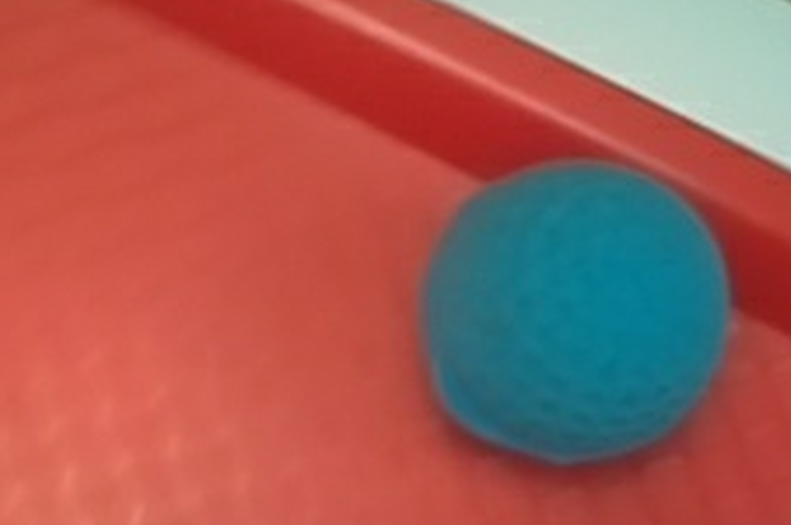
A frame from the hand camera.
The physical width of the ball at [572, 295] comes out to 3.9 cm.
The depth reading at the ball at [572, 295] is 14.2 cm.
